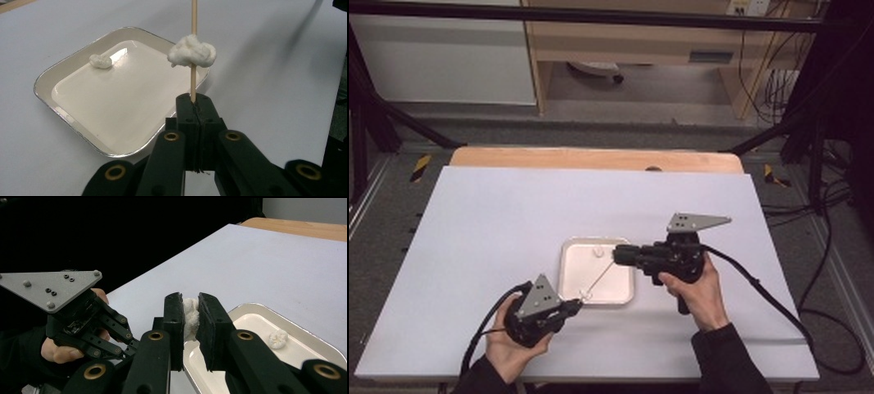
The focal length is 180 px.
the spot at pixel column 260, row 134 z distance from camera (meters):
0.170
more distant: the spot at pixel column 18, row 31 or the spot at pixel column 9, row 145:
spot at pixel column 18, row 31
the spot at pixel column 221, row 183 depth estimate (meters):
0.071
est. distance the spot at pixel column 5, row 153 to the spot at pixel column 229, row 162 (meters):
0.199
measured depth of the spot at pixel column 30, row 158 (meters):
0.156
